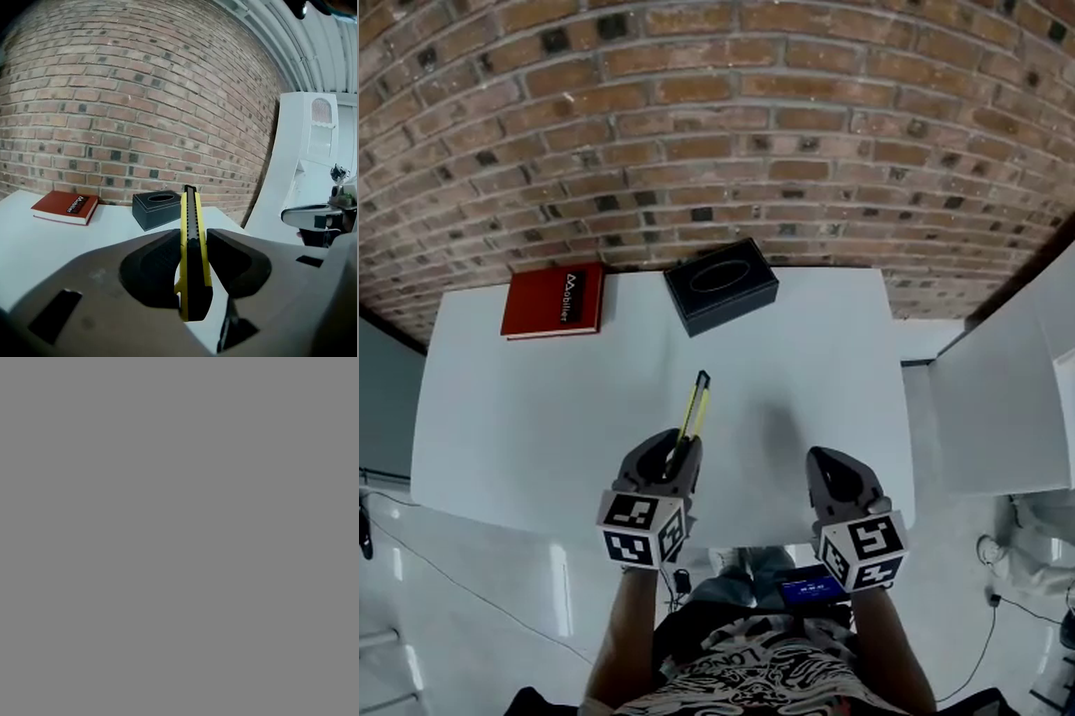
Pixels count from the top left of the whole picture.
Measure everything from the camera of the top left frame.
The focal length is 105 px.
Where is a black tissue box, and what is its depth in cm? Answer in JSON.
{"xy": [157, 207], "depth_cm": 34.1}
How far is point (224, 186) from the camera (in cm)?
71.4
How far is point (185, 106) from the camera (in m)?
0.44
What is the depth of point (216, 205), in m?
0.73
